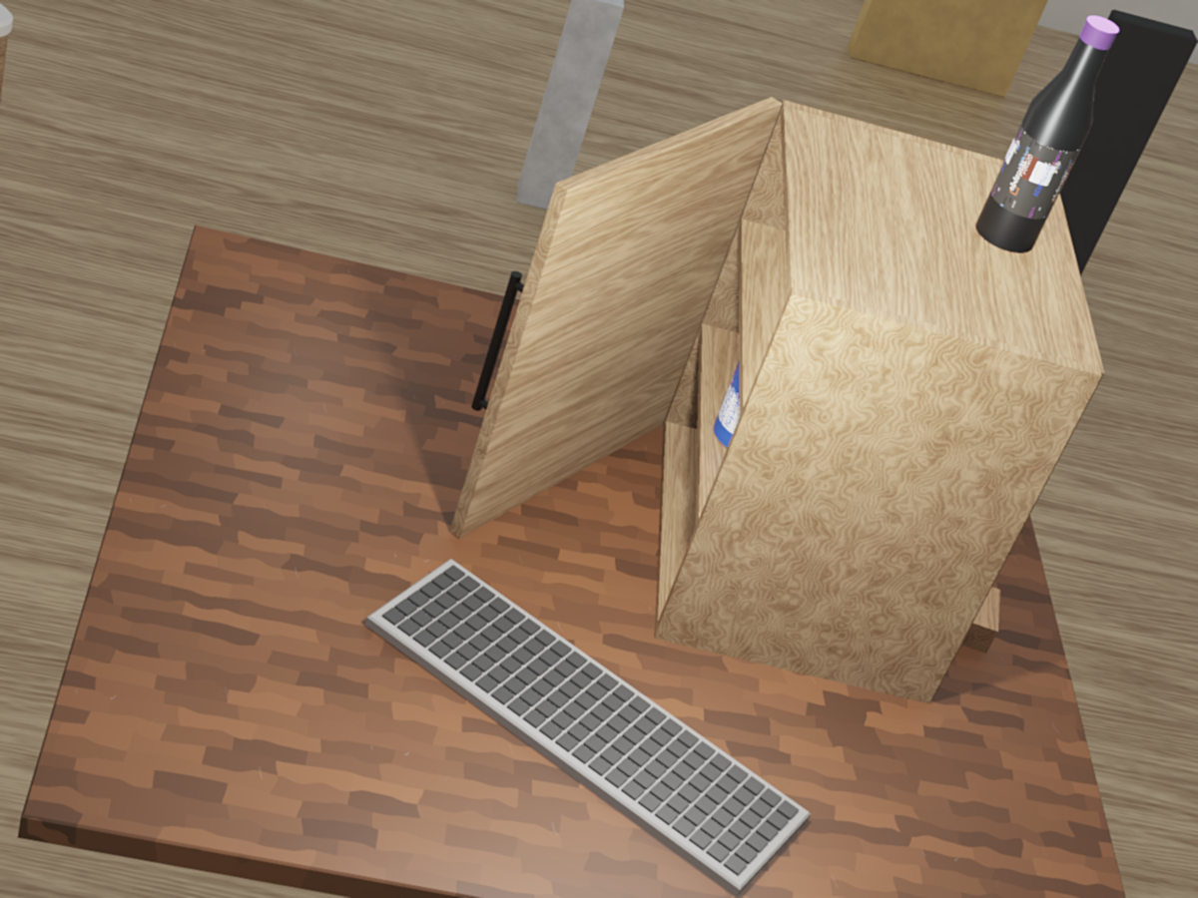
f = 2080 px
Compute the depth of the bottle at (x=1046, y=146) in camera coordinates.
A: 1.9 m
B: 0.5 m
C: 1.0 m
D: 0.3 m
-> A
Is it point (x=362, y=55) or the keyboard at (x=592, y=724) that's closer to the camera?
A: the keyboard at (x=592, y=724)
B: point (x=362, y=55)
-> A
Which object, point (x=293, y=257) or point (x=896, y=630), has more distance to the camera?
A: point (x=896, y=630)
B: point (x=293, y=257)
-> B
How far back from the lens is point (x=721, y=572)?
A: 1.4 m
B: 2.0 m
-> B
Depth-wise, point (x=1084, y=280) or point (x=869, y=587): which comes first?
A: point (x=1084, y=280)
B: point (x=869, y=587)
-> B
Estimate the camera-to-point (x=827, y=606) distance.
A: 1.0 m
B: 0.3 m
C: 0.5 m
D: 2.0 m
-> D
